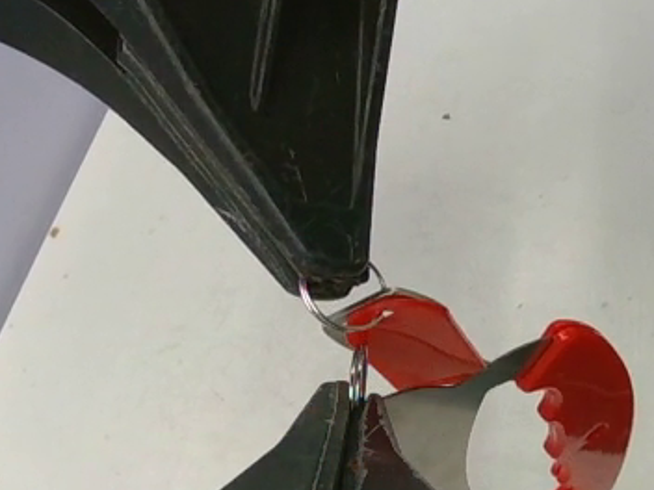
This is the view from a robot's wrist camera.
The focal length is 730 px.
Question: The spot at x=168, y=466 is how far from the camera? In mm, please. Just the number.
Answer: 543

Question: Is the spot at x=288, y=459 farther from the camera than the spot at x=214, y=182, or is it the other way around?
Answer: spot at x=214, y=182

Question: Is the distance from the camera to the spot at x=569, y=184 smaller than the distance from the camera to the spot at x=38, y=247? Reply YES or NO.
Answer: YES

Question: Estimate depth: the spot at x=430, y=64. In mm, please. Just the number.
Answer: 651

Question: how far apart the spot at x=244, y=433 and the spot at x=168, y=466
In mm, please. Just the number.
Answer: 69

